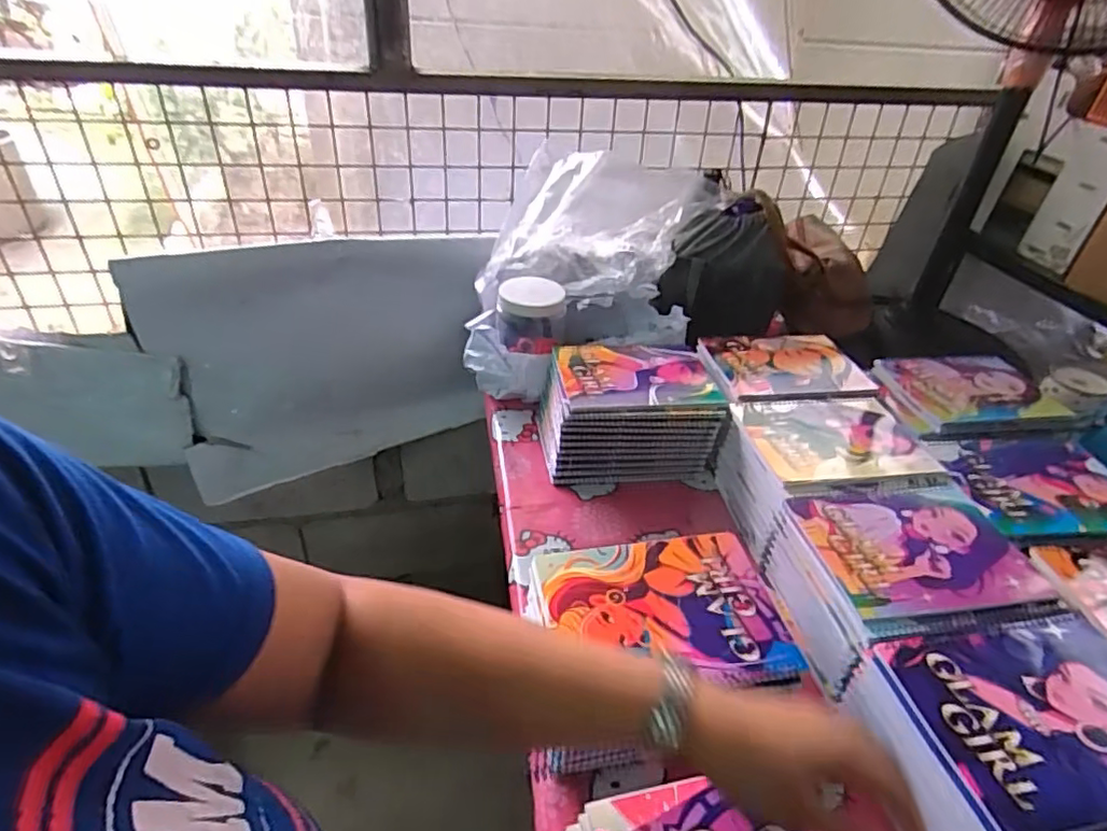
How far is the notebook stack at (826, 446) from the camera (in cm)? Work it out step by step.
Opposite edges: (739, 472), (940, 464)
Physical size ≈ 24.1 cm
Size in the image = √((940 − 739)² + (472 − 464)²) = 201 px
Focal length ≈ 630 px
Depth = focal length × physical size / size in the image = 630 × 24.1 / 201 = 75.5 cm
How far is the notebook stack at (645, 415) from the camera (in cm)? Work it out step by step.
Opposite edges: (537, 414), (729, 414)
Physical size ≈ 25.8 cm
Size in the image = 729 − 537 = 192 px
Depth = focal length × physical size / size in the image = 630 × 25.8 / 192 = 84.7 cm
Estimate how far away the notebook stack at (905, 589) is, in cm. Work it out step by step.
Opposite edges: (792, 628), (1012, 542)
Physical size ≈ 23.7 cm
Size in the image = √((1012 − 792)² + (628 − 542)²) = 236 px
Depth = focal length × physical size / size in the image = 630 × 23.7 / 236 = 63.3 cm
